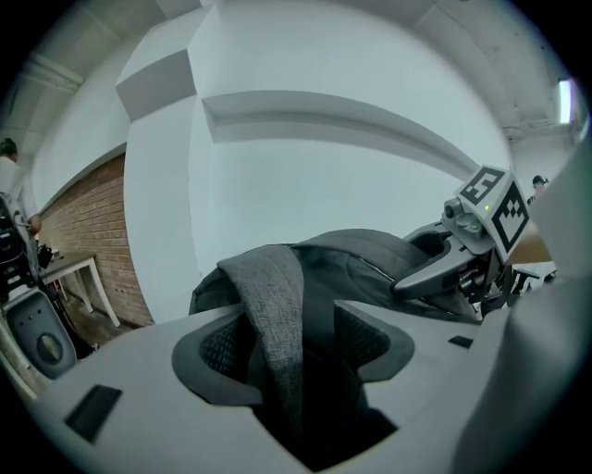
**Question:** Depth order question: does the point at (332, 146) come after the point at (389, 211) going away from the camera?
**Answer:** No

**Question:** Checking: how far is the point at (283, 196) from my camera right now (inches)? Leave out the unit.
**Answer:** 26.3

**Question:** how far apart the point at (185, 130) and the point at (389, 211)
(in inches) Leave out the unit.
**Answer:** 42.3

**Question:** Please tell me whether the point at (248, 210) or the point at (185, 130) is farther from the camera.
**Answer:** point at (248, 210)

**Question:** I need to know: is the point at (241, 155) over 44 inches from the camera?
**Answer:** No

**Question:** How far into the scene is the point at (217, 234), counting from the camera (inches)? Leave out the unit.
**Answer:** 26.7

